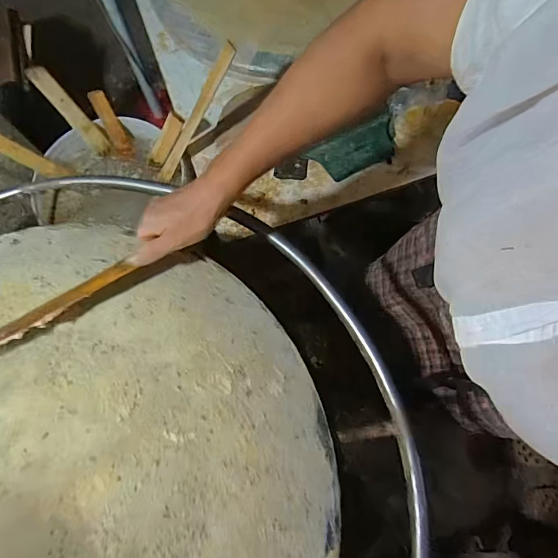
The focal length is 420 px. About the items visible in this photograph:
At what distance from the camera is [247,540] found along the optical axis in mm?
431

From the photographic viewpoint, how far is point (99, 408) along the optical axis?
46.7cm

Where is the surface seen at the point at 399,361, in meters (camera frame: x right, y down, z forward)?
(0.393, 0.270, 1.383)

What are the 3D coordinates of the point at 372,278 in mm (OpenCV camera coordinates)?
(189, -1, 849)

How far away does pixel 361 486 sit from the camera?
3.896 ft

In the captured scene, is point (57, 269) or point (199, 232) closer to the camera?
point (199, 232)

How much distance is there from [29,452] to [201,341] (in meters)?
0.221

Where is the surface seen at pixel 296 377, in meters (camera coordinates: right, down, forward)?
(0.019, 0.112, 0.479)

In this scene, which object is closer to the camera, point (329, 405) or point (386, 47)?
point (386, 47)

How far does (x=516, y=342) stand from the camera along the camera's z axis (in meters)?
0.298

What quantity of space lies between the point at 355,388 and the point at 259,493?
89.8cm

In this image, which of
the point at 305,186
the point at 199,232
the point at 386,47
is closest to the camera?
the point at 386,47

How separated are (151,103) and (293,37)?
0.783m

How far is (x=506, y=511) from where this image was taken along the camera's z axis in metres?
1.203

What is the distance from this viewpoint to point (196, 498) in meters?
0.445

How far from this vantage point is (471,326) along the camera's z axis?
0.333 meters

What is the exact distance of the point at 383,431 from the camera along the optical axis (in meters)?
0.477

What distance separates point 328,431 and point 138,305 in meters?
0.267

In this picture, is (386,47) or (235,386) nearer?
(386,47)

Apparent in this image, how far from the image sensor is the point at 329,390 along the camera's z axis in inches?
50.91

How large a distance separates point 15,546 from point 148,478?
5.76 inches

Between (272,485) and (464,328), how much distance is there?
260 millimetres

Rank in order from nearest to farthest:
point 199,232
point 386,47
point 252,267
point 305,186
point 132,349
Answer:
point 386,47 → point 199,232 → point 132,349 → point 305,186 → point 252,267
